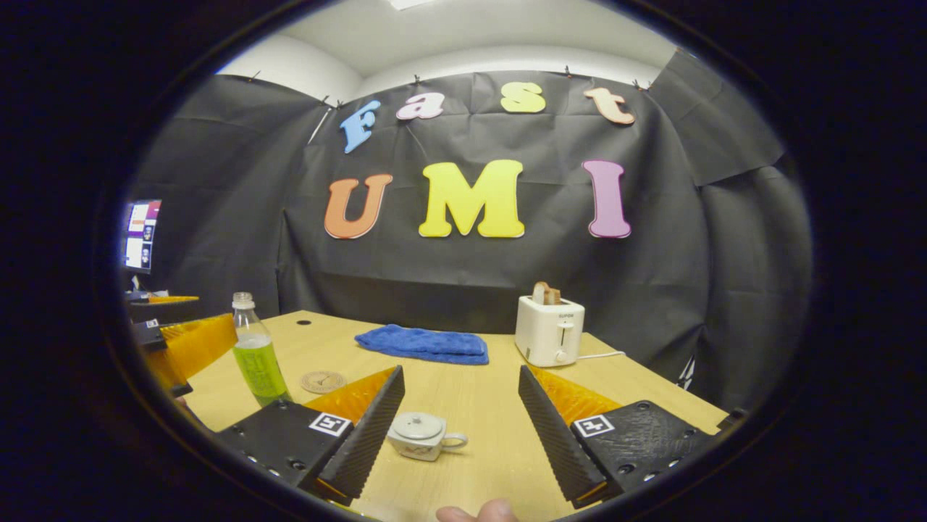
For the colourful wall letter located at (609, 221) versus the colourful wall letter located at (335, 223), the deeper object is the colourful wall letter located at (335, 223).
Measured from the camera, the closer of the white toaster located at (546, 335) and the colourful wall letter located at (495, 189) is the white toaster.
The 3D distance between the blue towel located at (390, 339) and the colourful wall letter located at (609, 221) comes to 77.5 centimetres.
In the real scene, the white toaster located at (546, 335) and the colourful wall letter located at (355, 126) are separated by 131.6 centimetres, point to point.
